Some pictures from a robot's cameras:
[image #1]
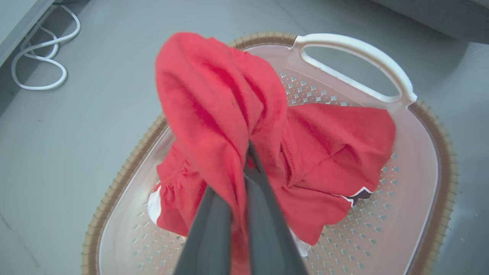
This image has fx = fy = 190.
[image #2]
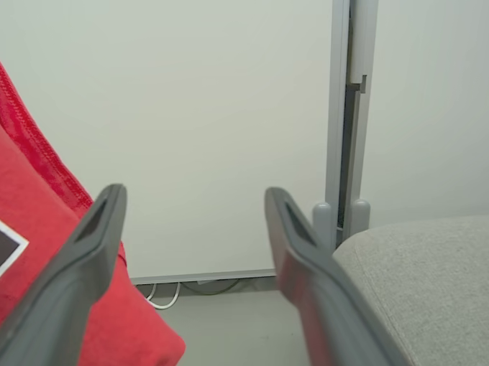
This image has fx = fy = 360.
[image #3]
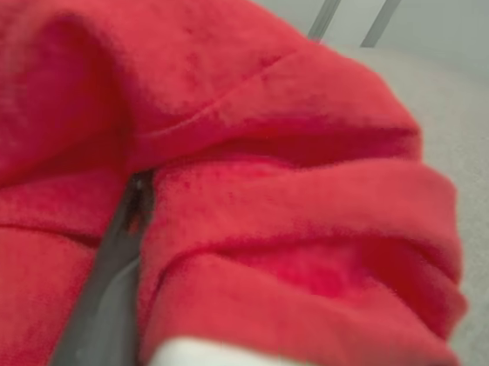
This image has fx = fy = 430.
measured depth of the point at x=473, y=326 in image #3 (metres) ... 0.19
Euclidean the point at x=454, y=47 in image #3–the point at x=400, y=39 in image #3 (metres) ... 0.10
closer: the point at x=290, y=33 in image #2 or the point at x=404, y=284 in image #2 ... point at x=404, y=284 in image #2
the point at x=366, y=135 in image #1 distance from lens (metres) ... 0.17
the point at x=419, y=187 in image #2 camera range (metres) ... 0.79
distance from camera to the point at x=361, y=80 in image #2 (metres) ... 0.69
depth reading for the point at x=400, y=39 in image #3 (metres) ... 0.89
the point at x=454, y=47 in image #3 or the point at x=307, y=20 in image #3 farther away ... point at x=307, y=20 in image #3
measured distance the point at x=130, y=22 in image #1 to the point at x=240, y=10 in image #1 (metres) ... 0.24
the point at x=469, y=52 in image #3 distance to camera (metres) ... 0.83
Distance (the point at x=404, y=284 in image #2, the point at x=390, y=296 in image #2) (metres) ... 0.02
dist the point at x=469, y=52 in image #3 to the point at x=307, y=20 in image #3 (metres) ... 0.34
